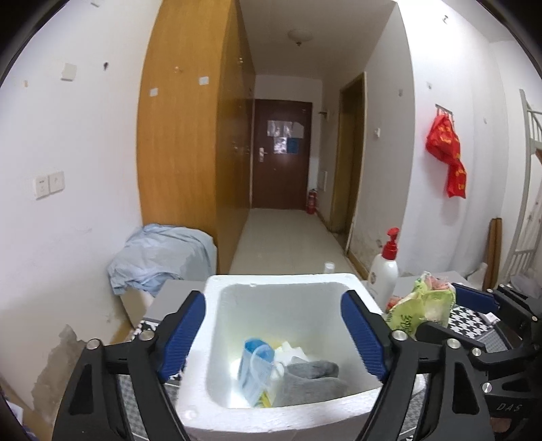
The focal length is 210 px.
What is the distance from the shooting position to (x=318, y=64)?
7.746 feet

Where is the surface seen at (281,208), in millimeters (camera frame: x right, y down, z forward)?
(170, -521, 3913)

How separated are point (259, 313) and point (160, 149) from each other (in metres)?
1.33

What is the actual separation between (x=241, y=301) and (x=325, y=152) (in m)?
3.39

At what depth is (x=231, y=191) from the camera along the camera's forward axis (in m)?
1.85

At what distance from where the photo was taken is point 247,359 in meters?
0.19

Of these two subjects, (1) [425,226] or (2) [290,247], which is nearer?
(1) [425,226]

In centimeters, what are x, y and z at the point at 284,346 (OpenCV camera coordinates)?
(1.6, 15.5, 26.2)

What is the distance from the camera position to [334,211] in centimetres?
280.6

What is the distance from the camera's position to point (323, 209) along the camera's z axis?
328.2cm

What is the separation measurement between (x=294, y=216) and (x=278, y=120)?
175.3cm

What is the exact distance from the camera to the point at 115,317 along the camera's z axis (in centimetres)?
93.7

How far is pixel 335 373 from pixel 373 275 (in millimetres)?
196

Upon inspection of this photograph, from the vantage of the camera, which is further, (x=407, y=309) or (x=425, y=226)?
(x=425, y=226)

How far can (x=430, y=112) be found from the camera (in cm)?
93.3

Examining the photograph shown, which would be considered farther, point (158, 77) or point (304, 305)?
point (158, 77)

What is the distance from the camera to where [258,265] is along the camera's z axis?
2.02 metres

